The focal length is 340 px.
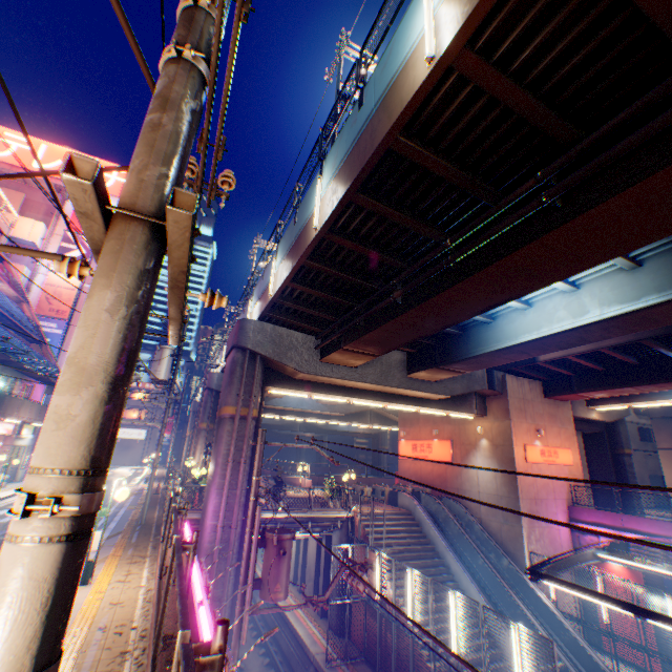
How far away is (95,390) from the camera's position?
1071 mm

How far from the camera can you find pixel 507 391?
22016 millimetres

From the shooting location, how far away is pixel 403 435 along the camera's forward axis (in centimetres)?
3088

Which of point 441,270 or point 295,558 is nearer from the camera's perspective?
point 441,270

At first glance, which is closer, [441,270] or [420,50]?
[420,50]

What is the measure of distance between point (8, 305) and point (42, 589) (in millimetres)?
29366

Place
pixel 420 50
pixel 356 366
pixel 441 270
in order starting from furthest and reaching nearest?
1. pixel 356 366
2. pixel 441 270
3. pixel 420 50

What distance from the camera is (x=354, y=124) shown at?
842 centimetres

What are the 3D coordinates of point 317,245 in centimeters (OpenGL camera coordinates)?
(-60, 296, -1097)

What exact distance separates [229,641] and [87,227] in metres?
18.1

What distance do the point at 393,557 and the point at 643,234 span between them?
17776 millimetres

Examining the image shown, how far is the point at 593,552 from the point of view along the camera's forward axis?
10609 mm

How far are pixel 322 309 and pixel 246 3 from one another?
1374 centimetres

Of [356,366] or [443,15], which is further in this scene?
[356,366]

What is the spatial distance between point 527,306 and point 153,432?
57945 mm

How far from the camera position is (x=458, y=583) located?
1733cm

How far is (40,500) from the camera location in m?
0.95

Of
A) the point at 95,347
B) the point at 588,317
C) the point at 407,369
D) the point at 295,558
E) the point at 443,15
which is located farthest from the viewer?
the point at 295,558

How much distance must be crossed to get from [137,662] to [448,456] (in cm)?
2329

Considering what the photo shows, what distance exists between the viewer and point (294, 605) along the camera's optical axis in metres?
9.45

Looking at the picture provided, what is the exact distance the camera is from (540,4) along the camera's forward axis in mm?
4809

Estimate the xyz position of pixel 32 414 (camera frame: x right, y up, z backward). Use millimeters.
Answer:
(-20115, -5176, -22234)

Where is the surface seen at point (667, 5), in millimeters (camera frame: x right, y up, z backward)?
(4383, 4369, -4445)
